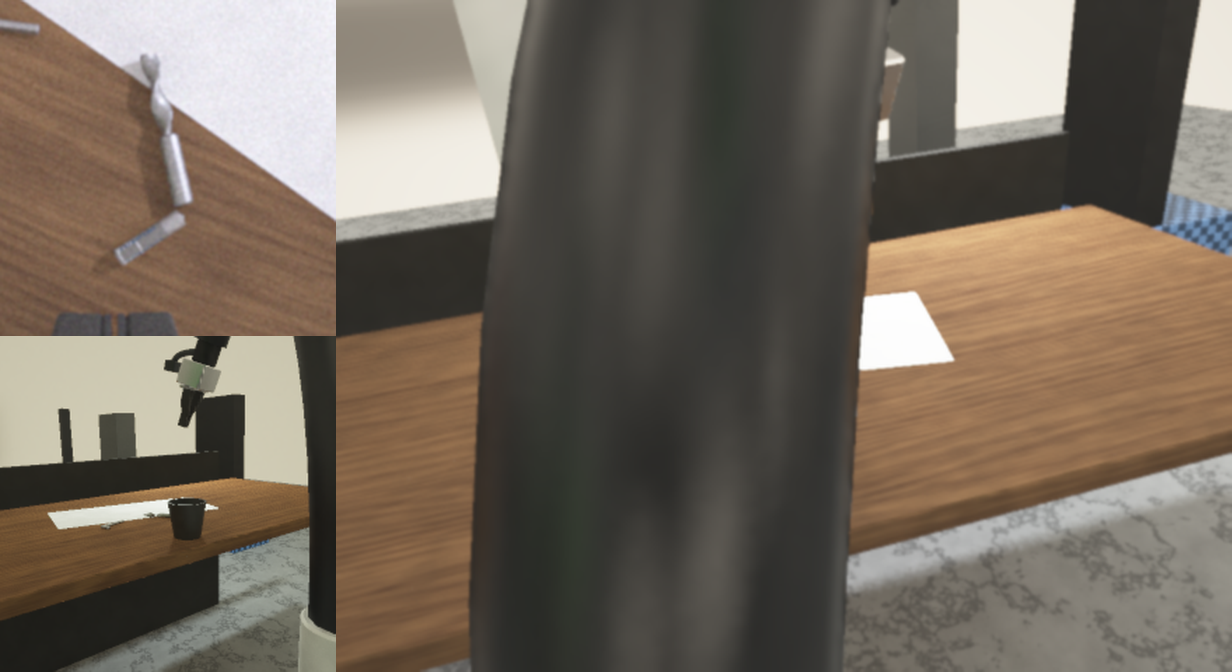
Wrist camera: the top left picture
Q: How far from the camera would you say the battery at 149,237 is in centimetres?
A: 33.6 centimeters.
Q: How far back from the lens is the surface at 56,73 in centimetres?
A: 35.1 centimeters.
Q: Calculate the distance from the surface at 215,304 to the battery at 149,237. In centimetres, please.
A: 5.9 centimeters.
Q: What's the as-the-crow-flies distance from the surface at 128,193 to the surface at 56,73 in centimetres?
A: 8.6 centimeters.
Q: In this picture, how far from the camera is the surface at 222,80 in centimetres?
A: 36.0 centimeters.
Q: Please tell me the depth of the surface at 128,193 as seen from the camera. In centimetres, please.
A: 34.7 centimeters.
Q: what is distance of the surface at 215,304 to the camera
In centimetres, please.
A: 34.5 centimeters.
